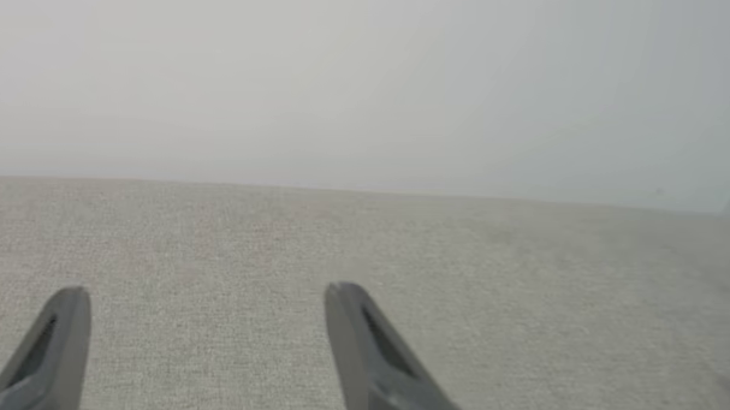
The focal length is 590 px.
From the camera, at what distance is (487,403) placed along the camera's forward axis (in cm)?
30.3

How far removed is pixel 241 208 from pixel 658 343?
275mm

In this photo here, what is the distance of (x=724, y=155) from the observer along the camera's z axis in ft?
2.802

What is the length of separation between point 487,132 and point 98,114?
0.443m

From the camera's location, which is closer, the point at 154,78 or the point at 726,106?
the point at 154,78

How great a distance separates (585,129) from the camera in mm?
777

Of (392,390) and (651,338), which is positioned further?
(651,338)

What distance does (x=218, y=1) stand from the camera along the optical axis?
580mm

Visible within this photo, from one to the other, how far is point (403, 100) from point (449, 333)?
395mm

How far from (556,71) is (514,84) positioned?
0.048m

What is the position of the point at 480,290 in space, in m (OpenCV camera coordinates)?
(0.067, 0.052, 0.391)

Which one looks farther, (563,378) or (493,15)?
(493,15)

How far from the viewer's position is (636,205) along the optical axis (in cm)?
85.4

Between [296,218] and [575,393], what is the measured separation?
21.4 cm

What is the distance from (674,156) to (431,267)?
0.546m

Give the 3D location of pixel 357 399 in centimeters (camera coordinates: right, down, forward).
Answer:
(-0.1, 2.8, 8.8)

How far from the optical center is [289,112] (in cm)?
65.9

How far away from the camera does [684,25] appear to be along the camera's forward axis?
0.746 m

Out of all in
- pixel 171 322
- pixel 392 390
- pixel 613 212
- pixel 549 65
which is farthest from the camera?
pixel 549 65

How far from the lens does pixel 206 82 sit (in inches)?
24.20

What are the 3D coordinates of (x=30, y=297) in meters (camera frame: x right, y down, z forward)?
(-0.188, 0.053, 0.306)

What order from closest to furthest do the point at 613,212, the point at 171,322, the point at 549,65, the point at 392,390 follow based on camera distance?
1. the point at 392,390
2. the point at 171,322
3. the point at 613,212
4. the point at 549,65

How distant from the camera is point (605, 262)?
0.459 meters
